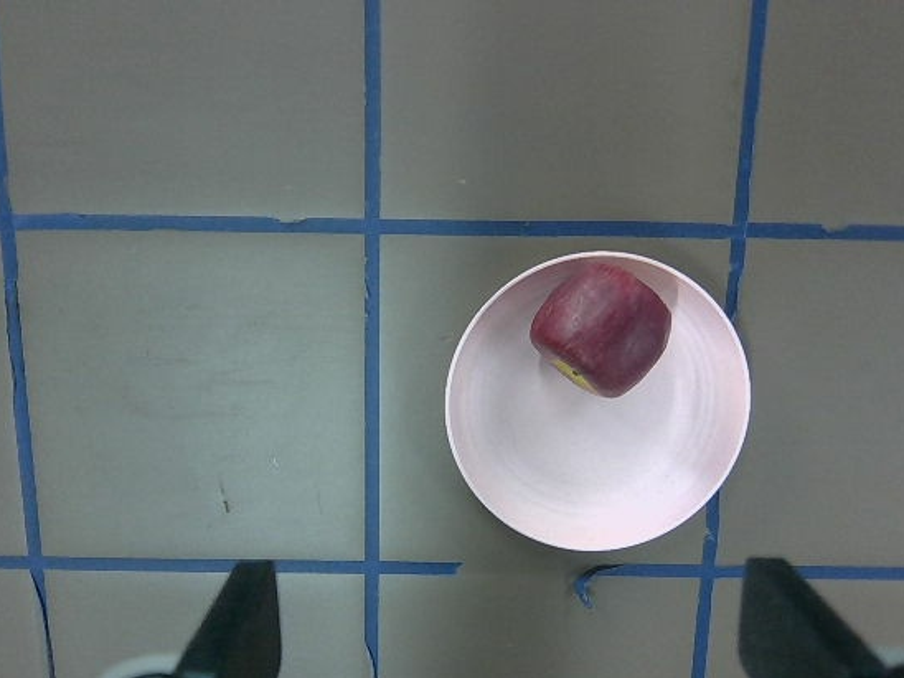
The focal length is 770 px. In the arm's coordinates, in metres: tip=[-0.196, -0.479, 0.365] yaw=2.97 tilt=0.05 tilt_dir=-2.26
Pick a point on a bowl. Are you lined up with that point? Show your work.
Bowl: pixel (583, 470)
Going straight down, the gripper lands at: (470, 364)
Error right in the picture ≈ 0.076 m
Error up in the picture ≈ -0.076 m
Picture right, in the arm's axes = (cos(yaw), sin(yaw)) = (cos(2.97), sin(2.97)) = (-0.985, 0.171)
Picture up, in the arm's axes = (-sin(yaw), cos(yaw)) = (-0.171, -0.985)
Move = error right × picture right + error up × picture up = 0.076 × (-0.985, 0.171) + (-0.076) × (-0.171, -0.985) = (-0.062, 0.088) m
Goal = tip + move = (-0.196, -0.479) + (-0.062, 0.088) = (-0.258, -0.391) m
Distance to move = √((-0.062)² + 0.088²) = 0.108 m
Lined up (within 0.02 m)? 0.108 ≥ 0.02, so no
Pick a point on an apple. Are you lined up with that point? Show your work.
Apple: pixel (601, 325)
Going straight down, the gripper lands at: (470, 364)
Error right in the picture ≈ 0.073 m
Error up in the picture ≈ 0.028 m
Picture right, in the arm's axes = (cos(yaw), sin(yaw)) = (cos(2.97), sin(2.97)) = (-0.985, 0.171)
Picture up, in the arm's axes = (-sin(yaw), cos(yaw)) = (-0.171, -0.985)
Move = error right × picture right + error up × picture up = 0.073 × (-0.985, 0.171) + 0.028 × (-0.171, -0.985) = (-0.077, -0.015) m
Goal = tip + move = (-0.196, -0.479) + (-0.077, -0.015) = (-0.273, -0.494) m
Distance to move = √((-0.077)² + (-0.015)²) = 0.078 m
Lined up (within 0.02 m)? 0.078 ≥ 0.02, so no
